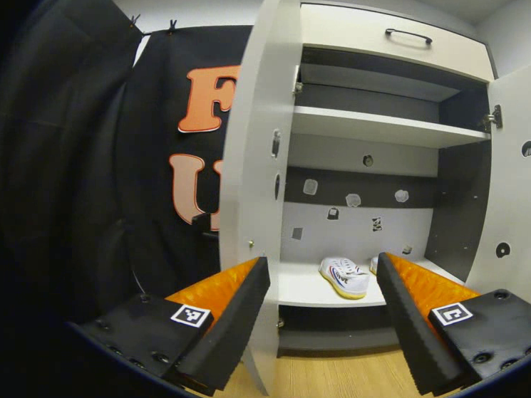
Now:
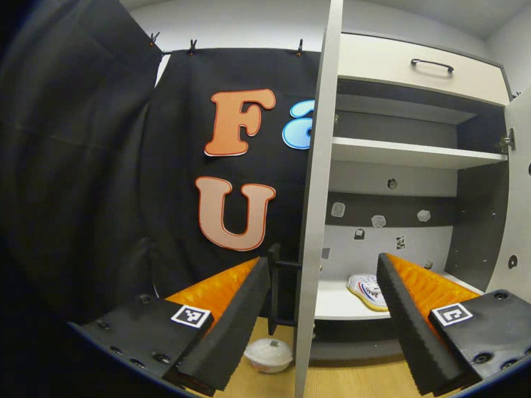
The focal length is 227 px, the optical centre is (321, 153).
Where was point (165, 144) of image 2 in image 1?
[140, 122]
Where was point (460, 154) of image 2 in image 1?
[439, 129]
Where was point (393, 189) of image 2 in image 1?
[369, 166]
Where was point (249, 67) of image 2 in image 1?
[226, 44]
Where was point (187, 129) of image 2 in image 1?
[162, 107]
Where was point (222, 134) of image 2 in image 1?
[195, 111]
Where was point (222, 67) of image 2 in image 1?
[200, 44]
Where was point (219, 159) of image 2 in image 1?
[192, 136]
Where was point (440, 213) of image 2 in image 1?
[419, 194]
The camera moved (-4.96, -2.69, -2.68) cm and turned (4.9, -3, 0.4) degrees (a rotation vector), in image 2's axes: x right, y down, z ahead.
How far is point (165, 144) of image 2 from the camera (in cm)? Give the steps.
Match in image 1: (140, 122)
Lens distortion: too large to triangulate
Depth ≈ 71.5 cm
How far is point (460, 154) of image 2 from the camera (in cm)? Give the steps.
Match in image 1: (439, 129)
Lens distortion: too large to triangulate
Depth ≈ 48.0 cm
